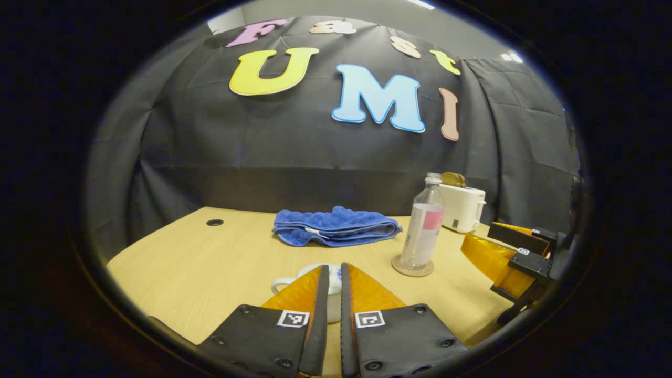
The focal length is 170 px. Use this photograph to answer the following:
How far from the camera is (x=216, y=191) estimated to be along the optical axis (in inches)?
20.24

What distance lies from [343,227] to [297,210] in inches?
8.90

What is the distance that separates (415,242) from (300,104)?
1.873 feet

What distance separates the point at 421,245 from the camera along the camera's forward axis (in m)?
0.255

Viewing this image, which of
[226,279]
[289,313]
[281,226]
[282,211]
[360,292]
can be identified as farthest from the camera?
[282,211]

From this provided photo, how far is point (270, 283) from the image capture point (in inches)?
8.69

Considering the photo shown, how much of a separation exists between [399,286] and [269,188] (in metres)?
0.500

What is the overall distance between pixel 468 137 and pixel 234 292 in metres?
1.014

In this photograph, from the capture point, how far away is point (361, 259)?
32.9cm

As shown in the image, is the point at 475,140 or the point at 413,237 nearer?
the point at 413,237

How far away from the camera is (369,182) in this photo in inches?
22.90

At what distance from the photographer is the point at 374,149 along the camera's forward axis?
0.559 meters

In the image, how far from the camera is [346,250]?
0.369m

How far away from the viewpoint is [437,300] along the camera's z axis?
176 millimetres

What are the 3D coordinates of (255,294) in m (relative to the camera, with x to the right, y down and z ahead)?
(-0.119, 0.170, 0.185)

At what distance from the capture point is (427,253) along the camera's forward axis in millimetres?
258

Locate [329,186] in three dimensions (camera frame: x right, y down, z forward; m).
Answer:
(-0.023, -0.028, 0.566)

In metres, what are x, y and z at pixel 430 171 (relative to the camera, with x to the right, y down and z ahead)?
(0.378, -0.101, 0.597)

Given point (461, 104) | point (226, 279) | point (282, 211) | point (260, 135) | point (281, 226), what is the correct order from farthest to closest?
point (461, 104), point (260, 135), point (282, 211), point (281, 226), point (226, 279)

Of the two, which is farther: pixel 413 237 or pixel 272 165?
pixel 272 165

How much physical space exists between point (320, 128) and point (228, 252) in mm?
491

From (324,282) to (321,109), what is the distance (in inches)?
22.50
